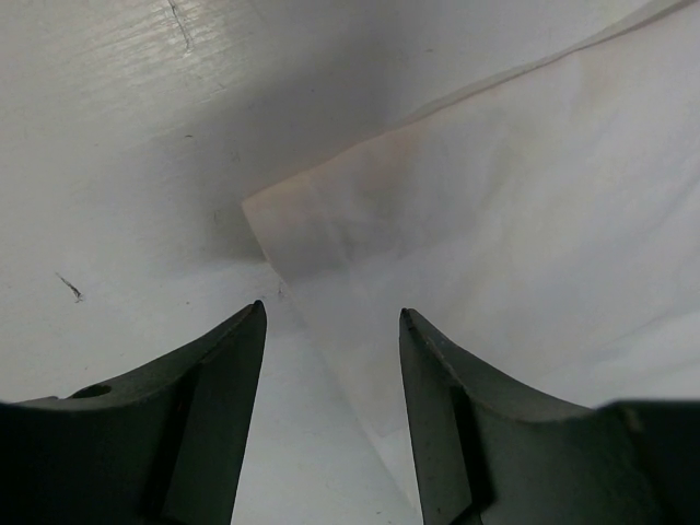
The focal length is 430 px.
Q: Guess how far the spot at <559, 16> is from the lens. (Unit: inches)
A: 5.6 in
Q: Is the spot at <73, 216> less than 10 in from the camera? (yes/no)
A: yes
Q: I need to know if the spot at <206, 171> is closer than 12 in to the camera. (yes/no)
A: yes
Q: From this vantage point, how far off is the spot at <304, 447>? (Unit: inches)
A: 9.2 in
Q: Need depth of the spot at <51, 340> from the camera. (Unit: inches)
A: 6.8 in
Q: What's the depth to the spot at <136, 318>? (Unit: inches)
A: 6.9 in
